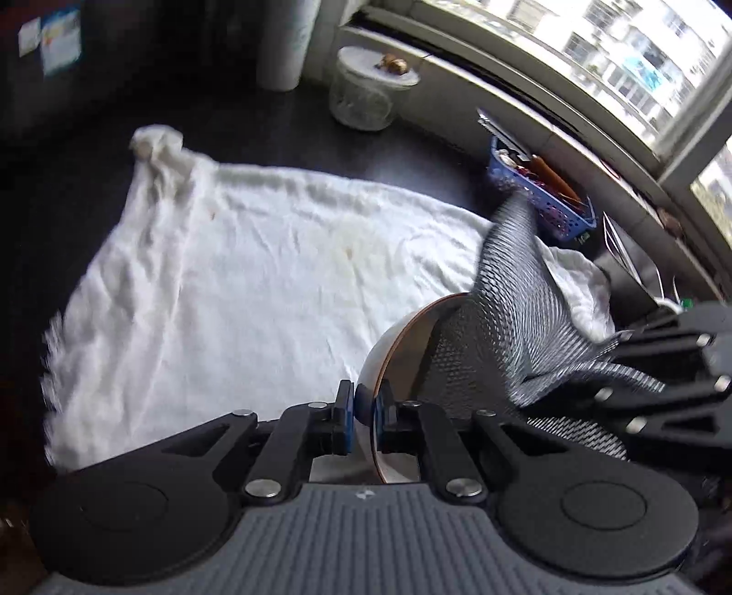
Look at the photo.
What's the distance from my viewpoint to the spot at (548, 242)?
Answer:
39.1 centimeters
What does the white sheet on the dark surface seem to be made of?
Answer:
It seems to be made of soft fabric.
How much more remote from the camera is the spot at (282, 40) than the white towel at (238, 264)?
Answer:
9.4 centimeters
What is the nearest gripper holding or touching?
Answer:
Its tips are at the edge of a round white object with a brown rim, like a bowl.
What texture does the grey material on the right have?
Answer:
A fine mesh texture
